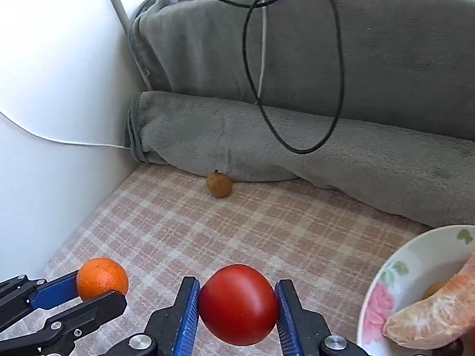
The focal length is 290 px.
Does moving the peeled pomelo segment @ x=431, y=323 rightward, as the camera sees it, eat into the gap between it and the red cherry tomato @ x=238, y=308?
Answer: no
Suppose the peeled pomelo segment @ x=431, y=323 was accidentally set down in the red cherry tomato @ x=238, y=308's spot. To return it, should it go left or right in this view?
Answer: right
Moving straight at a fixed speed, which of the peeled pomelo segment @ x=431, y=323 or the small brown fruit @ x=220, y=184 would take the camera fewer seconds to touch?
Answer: the peeled pomelo segment
